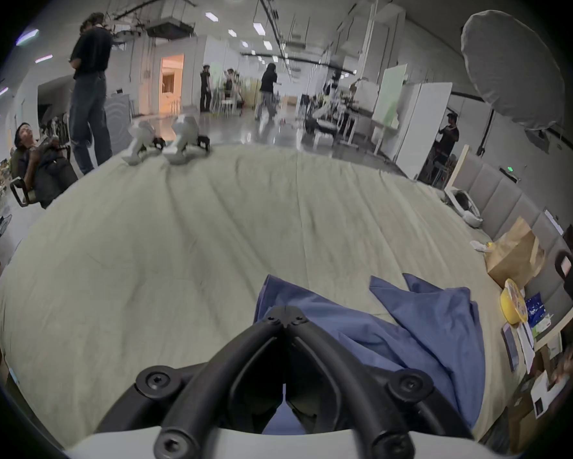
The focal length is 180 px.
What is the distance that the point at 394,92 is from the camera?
2.655 meters

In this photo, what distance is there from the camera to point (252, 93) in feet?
17.014

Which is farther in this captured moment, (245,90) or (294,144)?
(245,90)

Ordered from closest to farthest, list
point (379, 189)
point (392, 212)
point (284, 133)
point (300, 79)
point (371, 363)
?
point (371, 363)
point (392, 212)
point (379, 189)
point (284, 133)
point (300, 79)

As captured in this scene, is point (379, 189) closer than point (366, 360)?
No

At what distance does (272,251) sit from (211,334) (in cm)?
17.4

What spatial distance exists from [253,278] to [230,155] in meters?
0.562

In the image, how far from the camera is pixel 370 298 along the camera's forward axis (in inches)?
10.98

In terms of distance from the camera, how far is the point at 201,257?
11.15 inches

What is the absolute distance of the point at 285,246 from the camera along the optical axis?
338 mm

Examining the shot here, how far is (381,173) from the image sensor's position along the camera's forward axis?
0.837m

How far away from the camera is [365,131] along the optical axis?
14.203 ft

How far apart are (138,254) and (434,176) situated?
4397mm

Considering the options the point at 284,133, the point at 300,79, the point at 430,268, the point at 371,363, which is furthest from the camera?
the point at 300,79

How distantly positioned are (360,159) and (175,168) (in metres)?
3.118

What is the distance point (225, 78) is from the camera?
4385mm

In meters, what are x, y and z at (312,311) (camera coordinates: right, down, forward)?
(0.035, 0.110, 0.231)

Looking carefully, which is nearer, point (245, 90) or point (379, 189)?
point (379, 189)

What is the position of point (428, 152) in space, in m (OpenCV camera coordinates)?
(2.089, -1.124, 2.020)

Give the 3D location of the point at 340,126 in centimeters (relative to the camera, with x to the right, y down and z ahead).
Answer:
(122.8, -235.0, 365.4)

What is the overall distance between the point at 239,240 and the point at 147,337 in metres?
0.224

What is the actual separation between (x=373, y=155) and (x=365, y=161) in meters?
0.827

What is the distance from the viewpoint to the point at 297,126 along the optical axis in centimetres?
412.0
